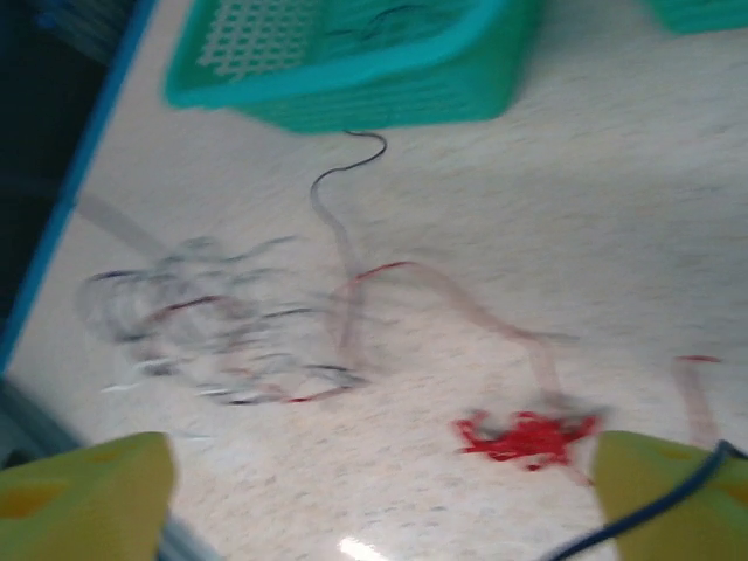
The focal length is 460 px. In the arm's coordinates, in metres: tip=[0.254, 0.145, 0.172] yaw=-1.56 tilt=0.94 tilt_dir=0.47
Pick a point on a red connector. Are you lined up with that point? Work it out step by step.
Red connector: pixel (526, 436)
Going straight down, the gripper lands at: (551, 451)
Error right in the picture: about -0.011 m
Error up in the picture: about 0.007 m
Picture right, in the arm's axes = (cos(yaw), sin(yaw)) = (cos(-1.56), sin(-1.56)) = (0.011, -1.000)
Picture up, in the arm's axes = (-sin(yaw), cos(yaw)) = (1.000, 0.011)
Move = error right * picture right + error up * picture up = -0.011 * (0.011, -1.000) + 0.007 * (1.000, 0.011) = (0.007, 0.011) m
Goal = tip + move = (0.254, 0.145) + (0.007, 0.011) = (0.261, 0.156) m
Distance to move = sqrt(0.007^2 + 0.011^2) = 0.013 m
Lined up (within 0.02 m)? 0.013 < 0.02, so yes
